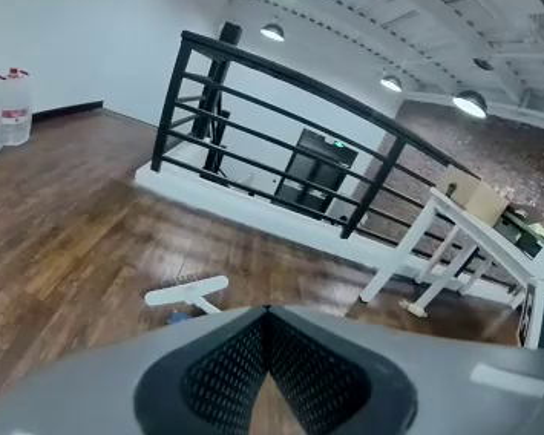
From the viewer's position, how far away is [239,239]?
138.2 centimetres

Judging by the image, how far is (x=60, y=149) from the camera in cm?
127.0

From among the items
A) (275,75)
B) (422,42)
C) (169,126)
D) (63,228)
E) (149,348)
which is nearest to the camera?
(149,348)

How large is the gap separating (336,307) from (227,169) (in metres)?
5.139

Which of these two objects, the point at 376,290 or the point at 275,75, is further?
the point at 376,290

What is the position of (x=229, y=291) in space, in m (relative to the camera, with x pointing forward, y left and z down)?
(1.031, 0.193, 0.342)

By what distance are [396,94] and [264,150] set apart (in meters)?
4.273

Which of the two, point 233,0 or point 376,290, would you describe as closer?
point 376,290

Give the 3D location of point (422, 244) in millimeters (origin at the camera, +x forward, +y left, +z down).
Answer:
(4275, -3034, 587)

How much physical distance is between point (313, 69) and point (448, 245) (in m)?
5.589

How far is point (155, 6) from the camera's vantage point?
216.2 centimetres

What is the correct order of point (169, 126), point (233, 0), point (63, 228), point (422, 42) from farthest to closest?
point (233, 0) > point (422, 42) > point (169, 126) > point (63, 228)

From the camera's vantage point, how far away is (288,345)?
0.328 ft

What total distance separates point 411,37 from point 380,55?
1986 millimetres

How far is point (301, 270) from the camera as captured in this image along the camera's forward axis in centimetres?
138.2

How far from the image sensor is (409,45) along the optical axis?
3.759 meters

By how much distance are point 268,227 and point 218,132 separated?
284.1 centimetres

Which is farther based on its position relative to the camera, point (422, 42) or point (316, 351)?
point (422, 42)

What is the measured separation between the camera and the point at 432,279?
74.12 inches

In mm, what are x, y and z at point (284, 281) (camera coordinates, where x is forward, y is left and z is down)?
(1242, -67, 345)

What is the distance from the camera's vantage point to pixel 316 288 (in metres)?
1.293

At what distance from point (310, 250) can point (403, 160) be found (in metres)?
5.496

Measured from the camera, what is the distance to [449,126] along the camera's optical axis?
4.305 m
